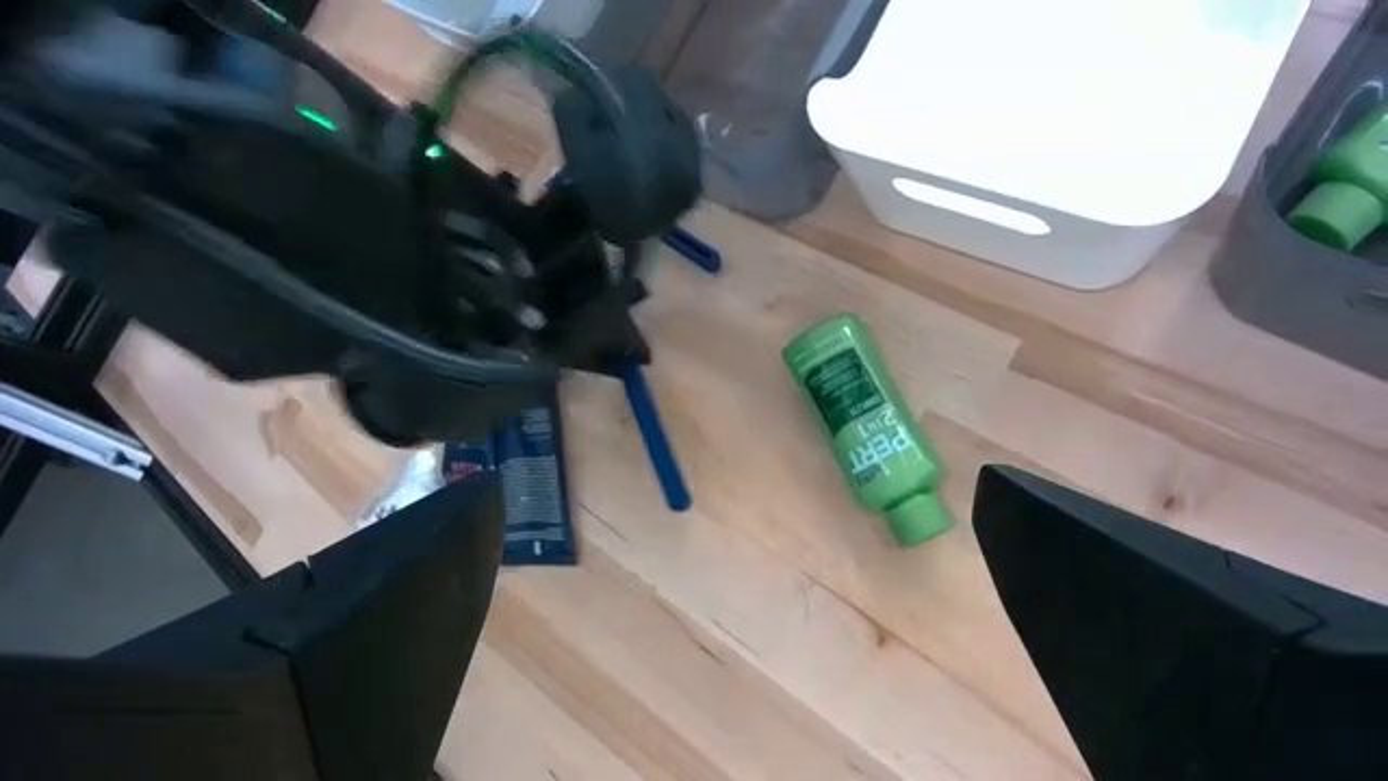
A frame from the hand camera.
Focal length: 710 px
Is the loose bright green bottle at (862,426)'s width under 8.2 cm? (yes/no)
Yes.
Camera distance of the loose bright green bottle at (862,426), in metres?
The camera is 0.286 m from the loose bright green bottle at (862,426).
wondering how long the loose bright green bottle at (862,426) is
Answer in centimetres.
Approximately 9.8 cm.
